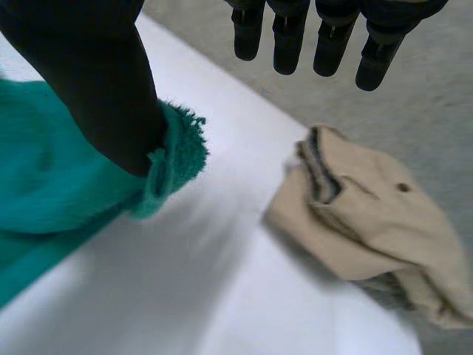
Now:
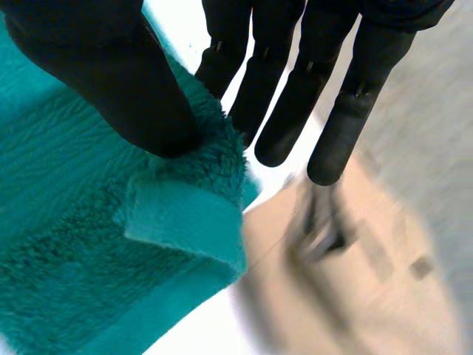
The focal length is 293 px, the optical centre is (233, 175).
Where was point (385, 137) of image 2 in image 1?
[340, 113]
